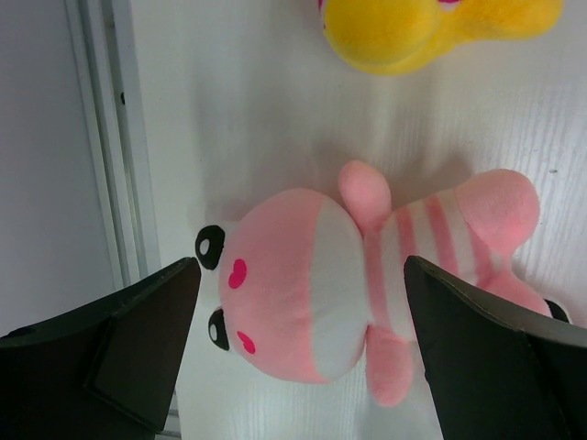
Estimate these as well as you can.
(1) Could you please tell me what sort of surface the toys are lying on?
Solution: They are lying on a plain, smooth, whitish surface.
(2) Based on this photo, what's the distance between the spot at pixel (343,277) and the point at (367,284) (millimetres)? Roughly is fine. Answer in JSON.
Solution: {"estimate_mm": 17}
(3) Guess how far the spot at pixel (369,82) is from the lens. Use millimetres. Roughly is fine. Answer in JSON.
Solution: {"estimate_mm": 216}
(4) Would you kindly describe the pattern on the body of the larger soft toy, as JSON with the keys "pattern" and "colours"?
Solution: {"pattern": "stripes", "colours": ["pink", "white"]}
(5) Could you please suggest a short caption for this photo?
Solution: Gripper above a pink plush toy
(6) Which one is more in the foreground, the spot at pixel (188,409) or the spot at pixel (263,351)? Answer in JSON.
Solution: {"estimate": "spot at pixel (263,351)"}
